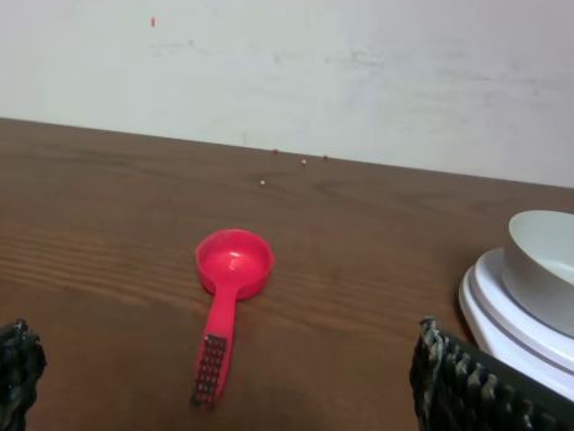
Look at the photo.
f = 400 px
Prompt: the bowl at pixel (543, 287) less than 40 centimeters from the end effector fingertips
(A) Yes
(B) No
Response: A

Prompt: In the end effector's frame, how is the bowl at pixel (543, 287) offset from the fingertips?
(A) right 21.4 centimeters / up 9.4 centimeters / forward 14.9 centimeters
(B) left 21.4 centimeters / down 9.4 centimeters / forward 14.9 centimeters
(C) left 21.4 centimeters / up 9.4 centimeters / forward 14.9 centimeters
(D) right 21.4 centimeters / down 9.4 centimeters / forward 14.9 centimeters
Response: D

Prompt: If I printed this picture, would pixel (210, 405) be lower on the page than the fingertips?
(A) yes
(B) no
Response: A

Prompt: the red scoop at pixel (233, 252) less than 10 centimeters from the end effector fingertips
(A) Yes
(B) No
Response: B

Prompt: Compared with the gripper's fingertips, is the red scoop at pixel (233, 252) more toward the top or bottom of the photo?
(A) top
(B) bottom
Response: A

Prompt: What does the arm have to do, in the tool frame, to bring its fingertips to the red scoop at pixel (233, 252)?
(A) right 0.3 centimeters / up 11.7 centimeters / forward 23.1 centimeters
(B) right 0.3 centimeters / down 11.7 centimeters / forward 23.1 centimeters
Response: B

